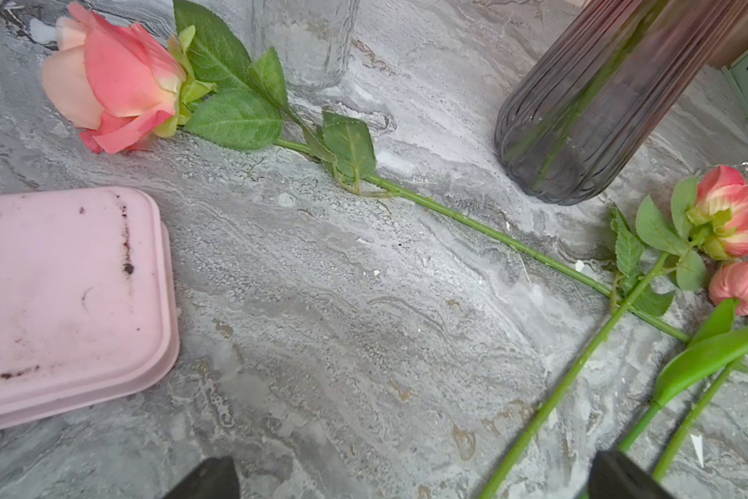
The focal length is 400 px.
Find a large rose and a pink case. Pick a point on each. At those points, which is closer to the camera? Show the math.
Large rose: pixel (113, 77), depth ≈ 19.6 cm
Pink case: pixel (15, 294), depth ≈ 15.7 cm
Compare the depths: 15.7 < 19.6
Closer to the camera: pink case
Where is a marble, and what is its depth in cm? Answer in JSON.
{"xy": [381, 341], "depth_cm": 22.4}
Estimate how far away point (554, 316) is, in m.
0.269
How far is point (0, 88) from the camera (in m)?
0.223
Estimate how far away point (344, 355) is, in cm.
21.4
